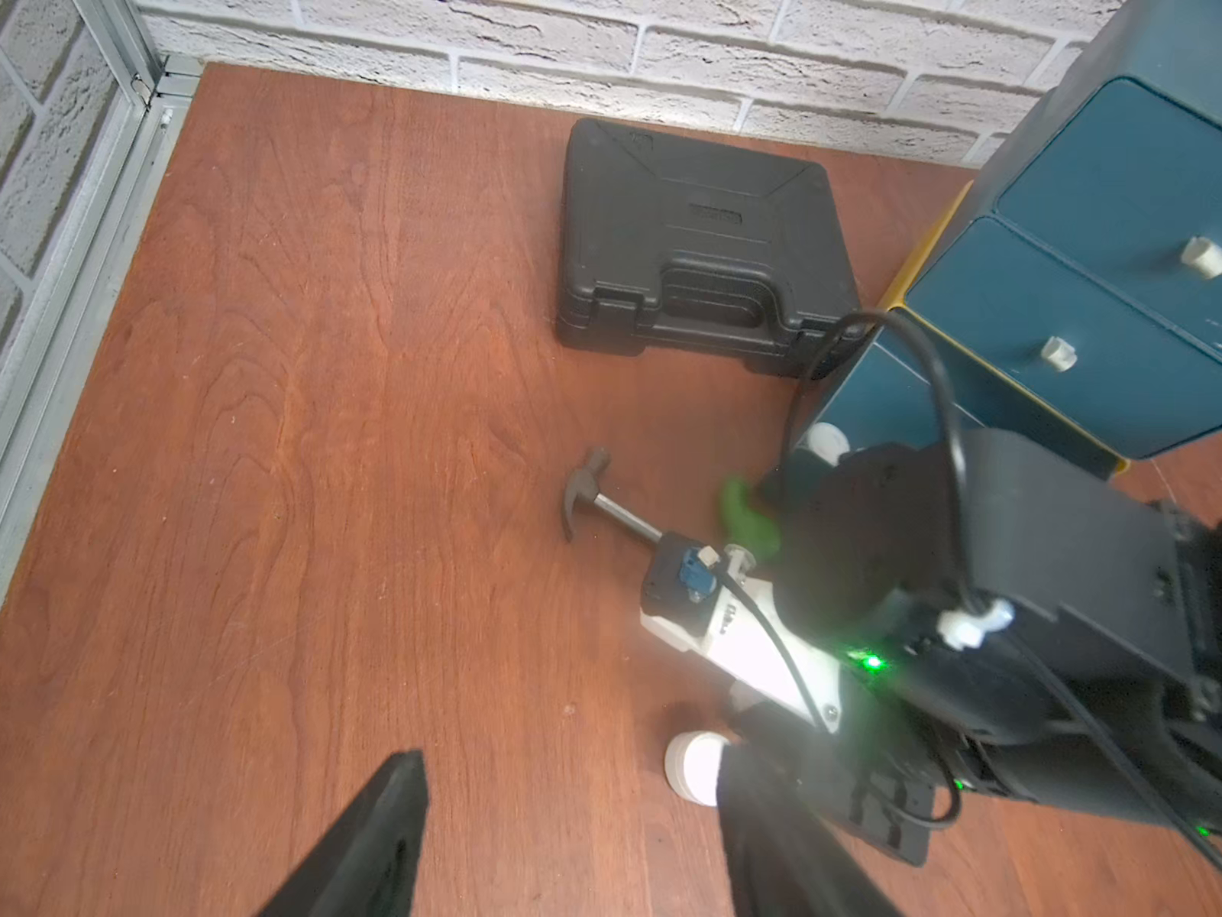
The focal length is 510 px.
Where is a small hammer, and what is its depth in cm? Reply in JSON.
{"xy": [580, 488], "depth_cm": 34.9}
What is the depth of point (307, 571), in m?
0.318
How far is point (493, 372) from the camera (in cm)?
39.3
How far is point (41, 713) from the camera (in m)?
0.271
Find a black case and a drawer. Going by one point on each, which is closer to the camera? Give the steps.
Black case: pixel (703, 237), depth: about 38.9 cm
Drawer: pixel (1146, 390), depth: about 29.6 cm
Depths: 29.6 < 38.9
Closer to the camera: drawer
